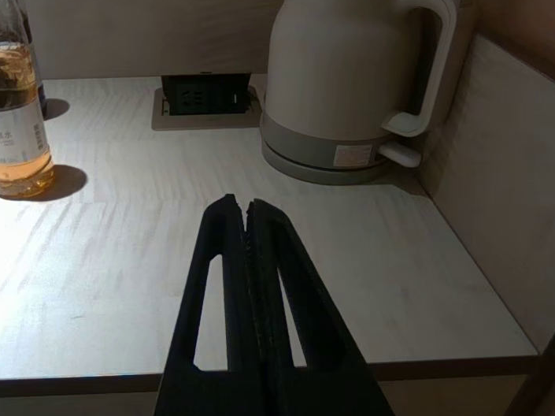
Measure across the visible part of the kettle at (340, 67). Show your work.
Physical span ≈ 16.7 cm
Edges: (269, 55), (454, 88)
Apparent span = √((454 − 269)² + (88 − 55)²) = 188 px
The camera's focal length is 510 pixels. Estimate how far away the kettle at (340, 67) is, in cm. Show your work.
Distance from the camera = focal length × physical span / apparent span = 510 × 16.7 / 188 = 45.3 cm
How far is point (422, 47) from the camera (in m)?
0.451
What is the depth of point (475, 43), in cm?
39.2
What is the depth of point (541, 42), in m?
0.350
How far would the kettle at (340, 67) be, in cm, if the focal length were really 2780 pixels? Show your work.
Distance from the camera = focal length × physical span / apparent span = 2780 × 16.7 / 188 = 246.9 cm
